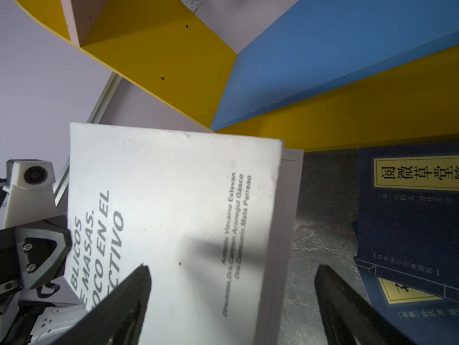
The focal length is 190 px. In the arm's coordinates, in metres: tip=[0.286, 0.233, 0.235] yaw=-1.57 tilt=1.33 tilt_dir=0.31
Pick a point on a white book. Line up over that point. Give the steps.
White book: at (172, 195)
Going straight down, the gripper lands at: (229, 276)
Offset right in the picture: about -0.017 m
Offset up in the picture: about 0.040 m
Picture right, in the arm's axes = (cos(yaw), sin(yaw)) = (cos(-1.57), sin(-1.57)) = (0.001, -1.000)
Picture up, in the arm's axes = (-sin(yaw), cos(yaw)) = (1.000, 0.001)
Move = offset right * picture right + offset up * picture up = -0.017 * (0.001, -1.000) + 0.040 * (1.000, 0.001) = (0.040, 0.017) m
New position = tip + move = (0.286, 0.233) + (0.040, 0.017) = (0.326, 0.250) m
Length of the move = sqrt(0.040^2 + 0.017^2) = 0.043 m
Lined up before moving (within 0.02 m)? 0.043 >= 0.02, so no
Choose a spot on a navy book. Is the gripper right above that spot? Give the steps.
Navy book: at (431, 239)
Going straight down, the gripper lands at: (229, 276)
Offset right in the picture: about 0.064 m
Offset up in the picture: about 0.044 m
Picture right, in the arm's axes = (cos(yaw), sin(yaw)) = (cos(-1.57), sin(-1.57)) = (0.001, -1.000)
Picture up, in the arm's axes = (-sin(yaw), cos(yaw)) = (1.000, 0.001)
Move = offset right * picture right + offset up * picture up = 0.064 * (0.001, -1.000) + 0.044 * (1.000, 0.001) = (0.044, -0.064) m
New position = tip + move = (0.286, 0.233) + (0.044, -0.064) = (0.330, 0.169) m
Length of the move = sqrt(0.044^2 + (-0.064)^2) = 0.078 m
Lined up (within 0.02 m)? 0.078 >= 0.02, so no
